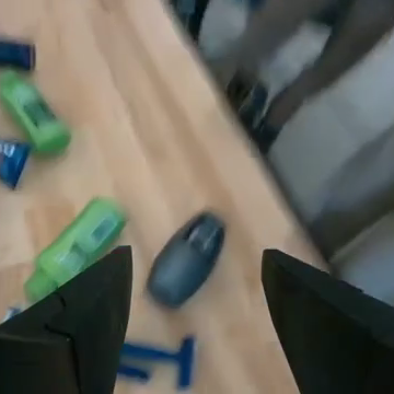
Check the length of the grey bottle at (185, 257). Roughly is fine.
9 cm
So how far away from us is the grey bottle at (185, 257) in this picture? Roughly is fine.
27 cm
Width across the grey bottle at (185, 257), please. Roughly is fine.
4 cm
